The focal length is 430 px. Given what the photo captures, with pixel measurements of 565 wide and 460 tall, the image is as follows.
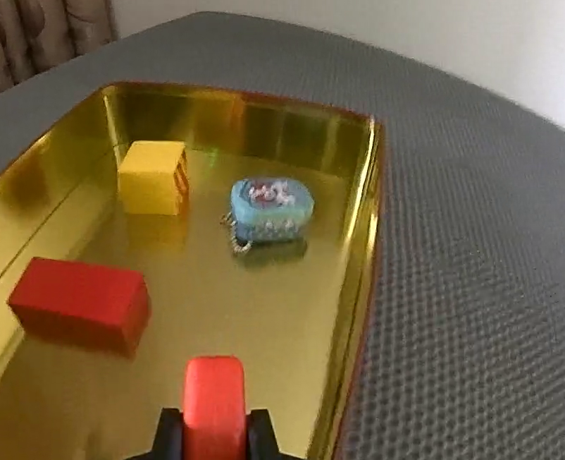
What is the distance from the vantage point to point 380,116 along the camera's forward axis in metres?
0.372

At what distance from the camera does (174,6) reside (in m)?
0.660

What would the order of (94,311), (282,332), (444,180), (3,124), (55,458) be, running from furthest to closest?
1. (3,124)
2. (444,180)
3. (282,332)
4. (94,311)
5. (55,458)

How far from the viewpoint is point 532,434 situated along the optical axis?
17.1cm

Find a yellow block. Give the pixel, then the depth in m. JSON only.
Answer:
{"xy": [154, 177], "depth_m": 0.234}

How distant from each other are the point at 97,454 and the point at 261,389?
7.7 cm

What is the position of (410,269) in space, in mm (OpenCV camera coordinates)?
(74, 21, 241)

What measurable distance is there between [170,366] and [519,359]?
0.593 ft

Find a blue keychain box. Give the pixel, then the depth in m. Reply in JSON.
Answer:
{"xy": [272, 205], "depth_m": 0.227}

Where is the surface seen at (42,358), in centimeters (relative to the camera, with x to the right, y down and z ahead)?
(-11.5, 5.9, 18.0)

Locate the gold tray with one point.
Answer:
(362, 243)

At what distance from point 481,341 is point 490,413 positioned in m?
0.041

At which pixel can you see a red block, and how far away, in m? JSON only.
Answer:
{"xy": [80, 306], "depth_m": 0.178}

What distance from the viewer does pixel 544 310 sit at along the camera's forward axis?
22.7 cm

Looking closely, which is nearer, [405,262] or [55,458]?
[55,458]

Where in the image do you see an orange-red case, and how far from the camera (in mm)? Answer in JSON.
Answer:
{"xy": [214, 426], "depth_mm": 100}

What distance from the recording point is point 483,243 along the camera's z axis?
26.4 centimetres

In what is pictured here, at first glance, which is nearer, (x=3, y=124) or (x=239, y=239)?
(x=239, y=239)

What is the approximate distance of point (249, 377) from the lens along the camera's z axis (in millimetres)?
184

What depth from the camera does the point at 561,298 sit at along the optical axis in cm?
23.5

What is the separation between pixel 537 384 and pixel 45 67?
869mm

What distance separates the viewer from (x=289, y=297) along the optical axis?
0.218 meters
